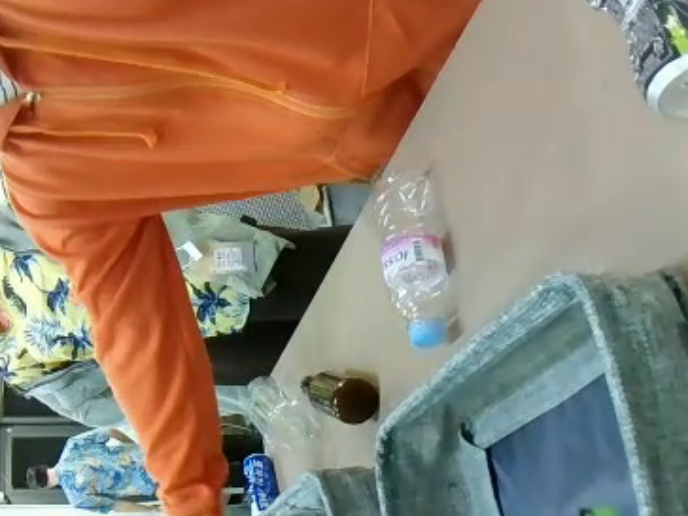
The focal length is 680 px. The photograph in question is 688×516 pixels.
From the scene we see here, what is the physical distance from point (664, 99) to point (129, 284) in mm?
581

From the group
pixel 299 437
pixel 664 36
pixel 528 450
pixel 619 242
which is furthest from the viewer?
pixel 299 437

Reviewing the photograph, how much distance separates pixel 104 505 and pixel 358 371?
443.9 centimetres

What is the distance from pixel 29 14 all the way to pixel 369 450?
583mm

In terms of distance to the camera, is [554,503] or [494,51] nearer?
[554,503]

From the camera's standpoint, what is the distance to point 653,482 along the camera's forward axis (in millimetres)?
253

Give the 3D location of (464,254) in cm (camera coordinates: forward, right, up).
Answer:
(57.9, 10.3, 0.4)

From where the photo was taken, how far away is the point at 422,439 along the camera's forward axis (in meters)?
0.525

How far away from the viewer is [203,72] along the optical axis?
0.554m

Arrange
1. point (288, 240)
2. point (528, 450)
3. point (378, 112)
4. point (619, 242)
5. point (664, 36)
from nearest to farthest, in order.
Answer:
point (664, 36), point (619, 242), point (528, 450), point (378, 112), point (288, 240)

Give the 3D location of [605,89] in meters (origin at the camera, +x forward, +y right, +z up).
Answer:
(0.408, 0.166, 0.112)

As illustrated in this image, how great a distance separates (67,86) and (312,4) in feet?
0.712

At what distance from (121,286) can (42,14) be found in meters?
0.333

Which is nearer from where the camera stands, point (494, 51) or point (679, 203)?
point (679, 203)

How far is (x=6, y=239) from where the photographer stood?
1285 millimetres

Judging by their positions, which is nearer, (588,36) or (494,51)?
(588,36)

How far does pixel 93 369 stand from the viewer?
142.2 cm

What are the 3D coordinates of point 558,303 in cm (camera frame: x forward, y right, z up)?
(33.7, 11.0, -2.2)

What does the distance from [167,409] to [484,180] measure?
1.427ft

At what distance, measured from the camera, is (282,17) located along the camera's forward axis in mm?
539

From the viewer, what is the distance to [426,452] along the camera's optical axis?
52.8 centimetres

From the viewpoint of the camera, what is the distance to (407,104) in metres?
0.716

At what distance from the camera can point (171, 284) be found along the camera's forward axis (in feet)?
2.475
